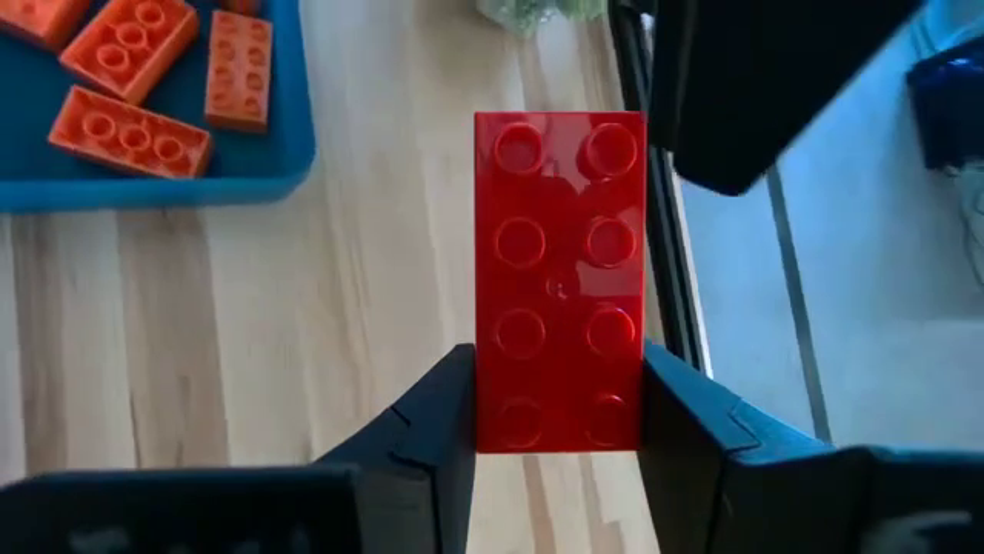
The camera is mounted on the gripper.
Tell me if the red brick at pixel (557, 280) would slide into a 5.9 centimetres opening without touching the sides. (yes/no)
yes
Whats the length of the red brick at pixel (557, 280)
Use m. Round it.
approx. 0.06 metres
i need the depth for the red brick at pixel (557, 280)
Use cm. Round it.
approx. 9 centimetres
